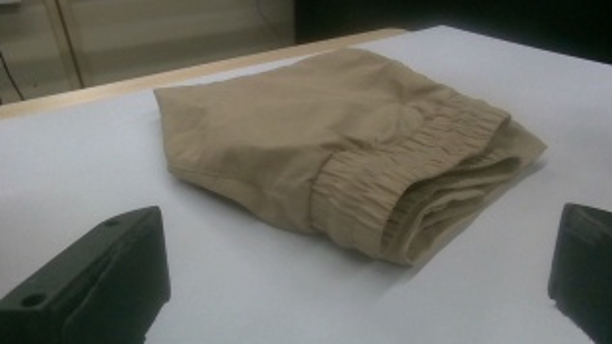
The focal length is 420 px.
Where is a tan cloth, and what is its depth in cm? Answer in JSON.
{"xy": [366, 158], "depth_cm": 23.5}
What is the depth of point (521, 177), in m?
0.303
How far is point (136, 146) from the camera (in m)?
0.328
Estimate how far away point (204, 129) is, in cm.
29.0
